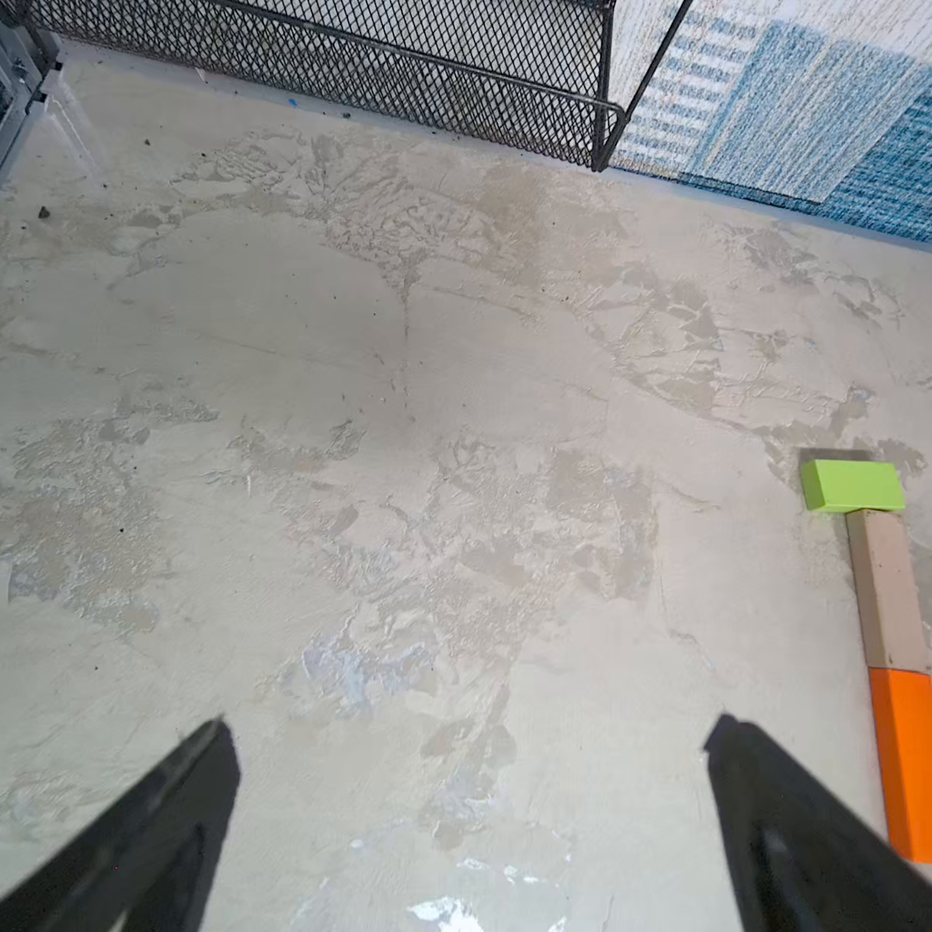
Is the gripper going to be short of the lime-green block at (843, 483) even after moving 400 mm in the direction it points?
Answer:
no
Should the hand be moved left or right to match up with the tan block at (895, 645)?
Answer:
right
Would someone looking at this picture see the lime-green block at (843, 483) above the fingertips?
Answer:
yes
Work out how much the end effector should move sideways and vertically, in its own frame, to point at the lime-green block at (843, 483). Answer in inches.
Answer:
right: 8.8 in, then down: 3.1 in
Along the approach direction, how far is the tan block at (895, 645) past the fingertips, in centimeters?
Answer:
16.6 cm
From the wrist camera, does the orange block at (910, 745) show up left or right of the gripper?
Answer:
right
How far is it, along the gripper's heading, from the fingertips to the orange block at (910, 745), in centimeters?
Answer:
12.8 cm
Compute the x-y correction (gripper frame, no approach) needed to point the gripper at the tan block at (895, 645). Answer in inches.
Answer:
right: 9.4 in, then down: 5.8 in
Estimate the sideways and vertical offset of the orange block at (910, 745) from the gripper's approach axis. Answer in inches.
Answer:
right: 9.1 in, then down: 7.0 in
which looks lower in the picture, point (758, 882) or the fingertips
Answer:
point (758, 882)
